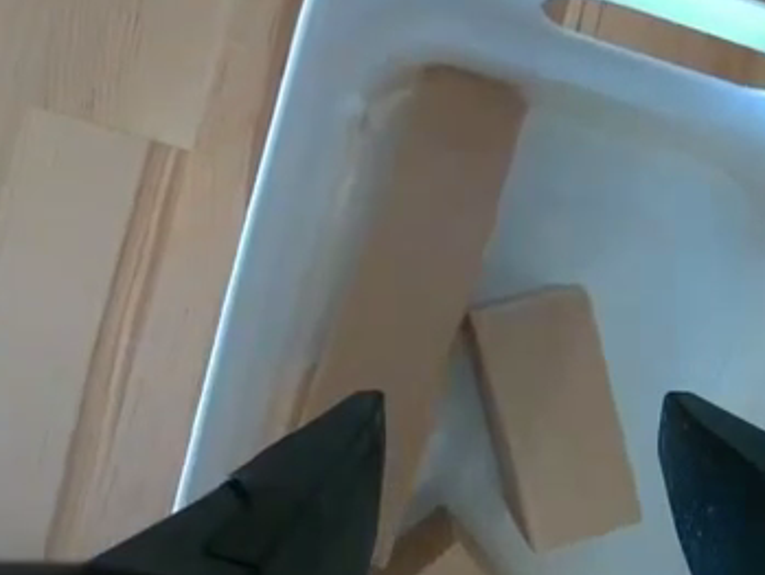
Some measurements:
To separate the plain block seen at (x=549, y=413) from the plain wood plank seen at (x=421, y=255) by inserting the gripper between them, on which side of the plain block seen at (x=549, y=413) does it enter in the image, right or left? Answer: left
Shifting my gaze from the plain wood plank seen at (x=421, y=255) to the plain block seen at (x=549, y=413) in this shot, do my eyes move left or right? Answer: right
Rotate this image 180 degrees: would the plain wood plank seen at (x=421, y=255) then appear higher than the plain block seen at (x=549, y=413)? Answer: no
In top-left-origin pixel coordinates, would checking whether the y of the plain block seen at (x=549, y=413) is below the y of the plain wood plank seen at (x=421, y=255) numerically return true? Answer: no
